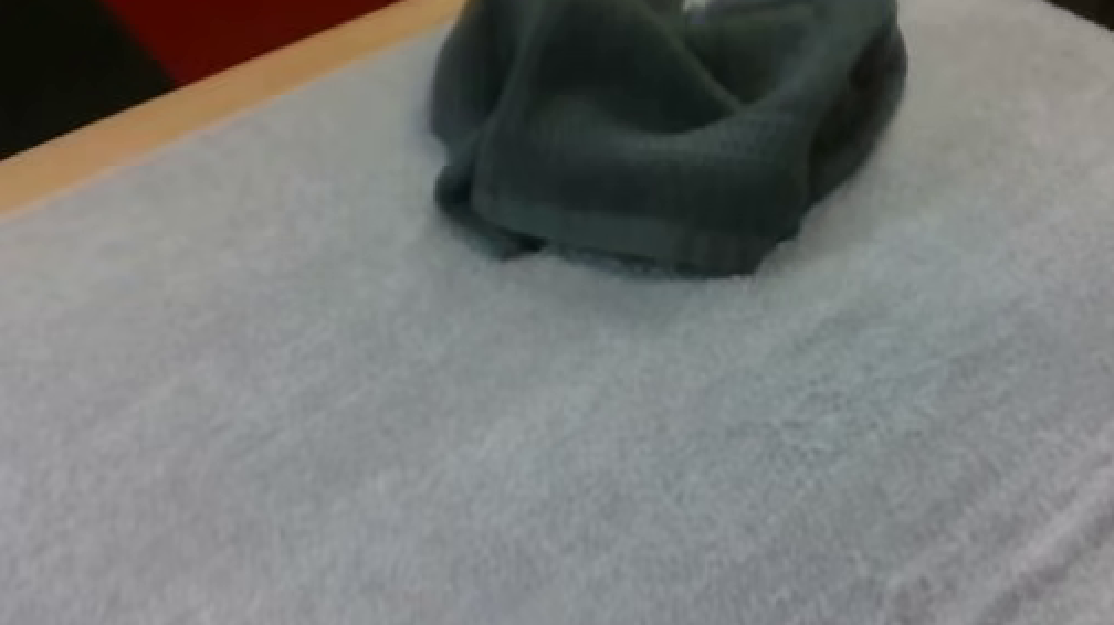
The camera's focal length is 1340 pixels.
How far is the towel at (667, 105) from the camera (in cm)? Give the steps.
Real size ≈ 20.3 cm
Edges: (438, 59), (872, 147)
Size in the image = sqrt((872 - 438)^2 + (147 - 59)^2) = 443 px
Distance = focal length * real size / size in the image = 1340 * 20.3 / 443 = 61.4 cm
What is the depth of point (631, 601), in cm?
45.9
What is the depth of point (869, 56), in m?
0.64
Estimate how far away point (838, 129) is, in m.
0.62
